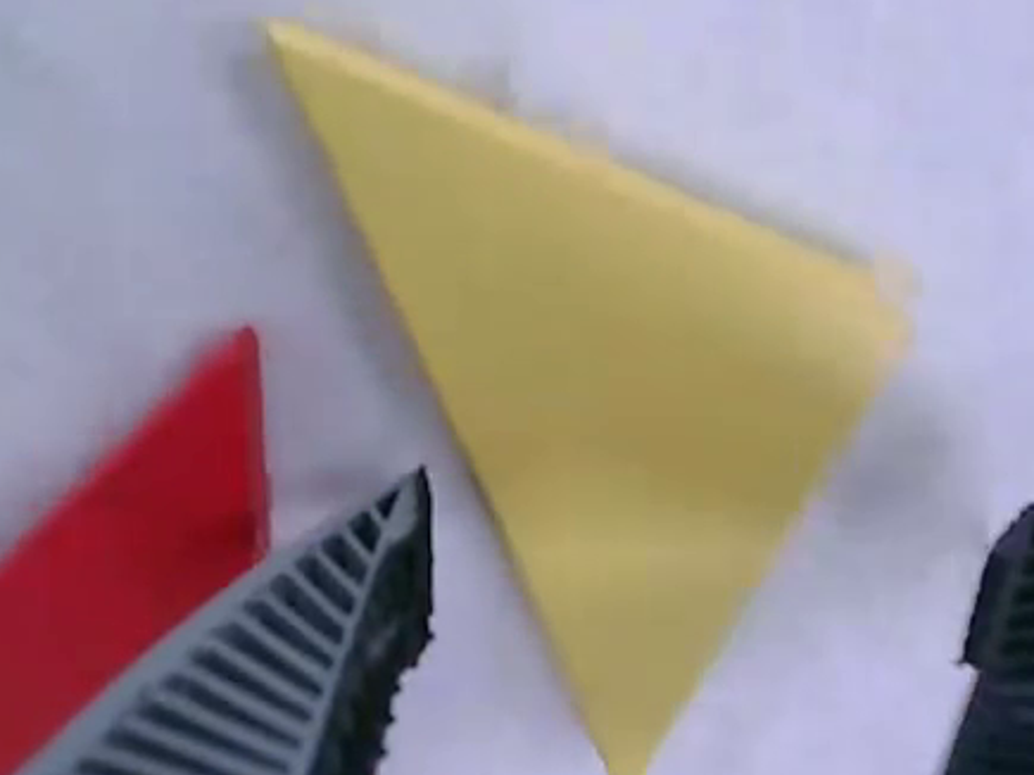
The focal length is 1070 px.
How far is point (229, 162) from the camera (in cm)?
10.8
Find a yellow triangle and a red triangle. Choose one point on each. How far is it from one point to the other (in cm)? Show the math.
Yellow triangle: at (614, 372), depth ≈ 11.2 cm
Red triangle: at (67, 616), depth ≈ 12.4 cm
Offset across the image ≈ 6.8 cm
Depth offset = 12.4 - 11.2 = 1.2 cm
Straight-line distance = √(offset across the image² + depth offset²) = √(6.8² + 1.2²) = 6.9 cm
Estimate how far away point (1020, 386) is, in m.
0.116
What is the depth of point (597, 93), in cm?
10.5
